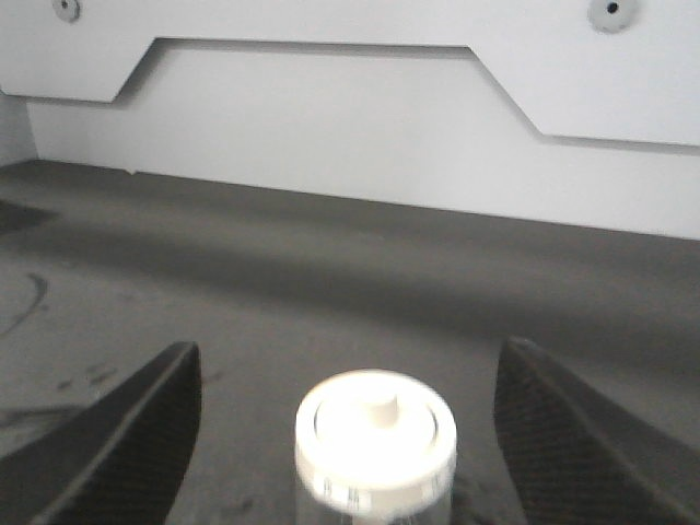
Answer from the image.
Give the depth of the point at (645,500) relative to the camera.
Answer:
6.7cm
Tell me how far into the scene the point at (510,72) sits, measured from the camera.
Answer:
72.7cm
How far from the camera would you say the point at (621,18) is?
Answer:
65.7cm
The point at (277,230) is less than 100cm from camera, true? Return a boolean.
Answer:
True
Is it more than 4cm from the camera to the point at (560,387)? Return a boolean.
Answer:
True
